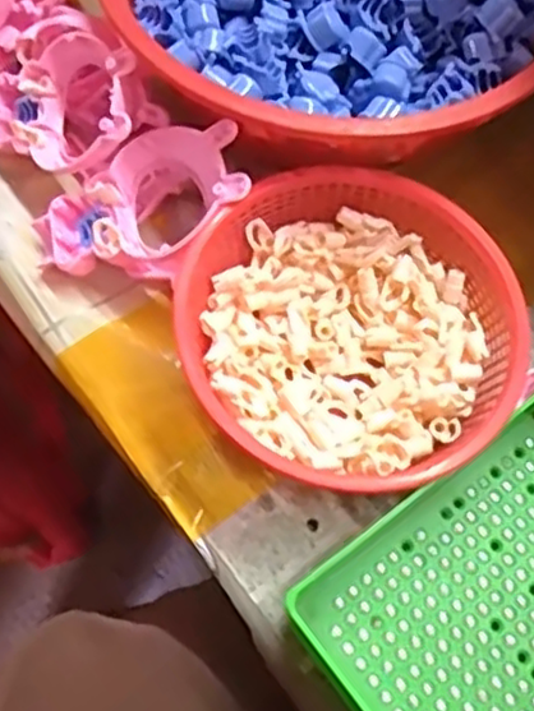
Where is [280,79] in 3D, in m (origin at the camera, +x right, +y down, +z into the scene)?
(0.006, -0.121, 0.348)

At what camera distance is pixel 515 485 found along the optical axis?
1.079ft

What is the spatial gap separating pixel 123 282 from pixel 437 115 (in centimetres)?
15.5

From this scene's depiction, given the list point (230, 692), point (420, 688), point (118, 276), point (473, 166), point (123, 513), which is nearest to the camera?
point (420, 688)

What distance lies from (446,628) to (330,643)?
4.4 centimetres

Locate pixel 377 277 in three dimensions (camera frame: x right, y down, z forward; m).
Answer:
(0.048, -0.034, 0.348)

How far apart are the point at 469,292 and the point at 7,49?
9.75 inches

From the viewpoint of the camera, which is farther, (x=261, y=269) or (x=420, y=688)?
(x=261, y=269)

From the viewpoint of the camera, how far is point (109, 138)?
1.111ft

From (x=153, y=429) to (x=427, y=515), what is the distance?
117mm

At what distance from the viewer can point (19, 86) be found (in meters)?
0.376

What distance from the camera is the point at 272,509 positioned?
1.074ft

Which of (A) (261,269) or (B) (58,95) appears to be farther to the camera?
(B) (58,95)

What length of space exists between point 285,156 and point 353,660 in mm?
203

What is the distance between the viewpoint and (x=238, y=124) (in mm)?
337

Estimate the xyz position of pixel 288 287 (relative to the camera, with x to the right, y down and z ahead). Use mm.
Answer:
(9, -29, 344)

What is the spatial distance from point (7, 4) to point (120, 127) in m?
0.098

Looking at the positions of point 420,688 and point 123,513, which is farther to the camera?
point 123,513

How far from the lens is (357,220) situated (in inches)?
13.83

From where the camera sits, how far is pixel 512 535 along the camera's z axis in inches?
12.60

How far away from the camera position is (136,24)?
1.145 ft

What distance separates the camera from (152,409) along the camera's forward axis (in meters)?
0.342

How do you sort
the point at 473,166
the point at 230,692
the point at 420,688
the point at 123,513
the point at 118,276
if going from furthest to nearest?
the point at 123,513 > the point at 473,166 > the point at 118,276 > the point at 230,692 > the point at 420,688
